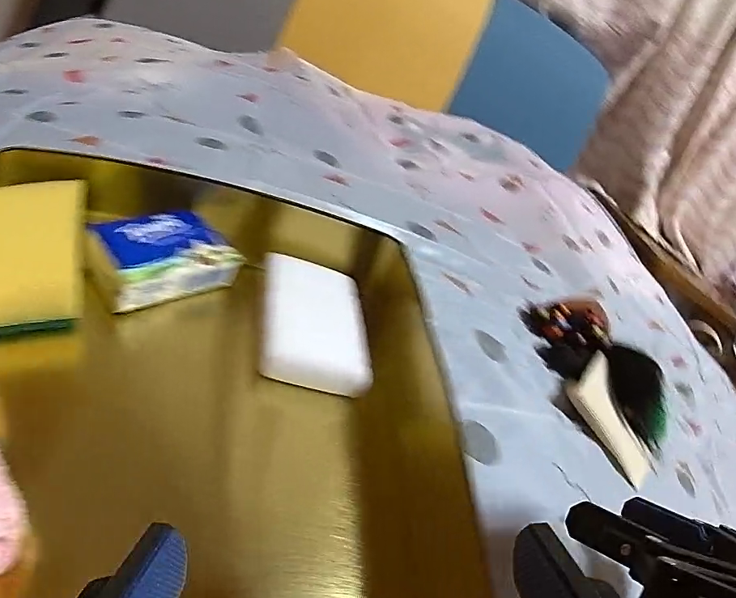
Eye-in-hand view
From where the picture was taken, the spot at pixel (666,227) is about 1302 millimeters away.
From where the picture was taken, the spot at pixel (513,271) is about 544 millimeters away.
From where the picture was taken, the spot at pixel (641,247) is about 1117 millimeters away.
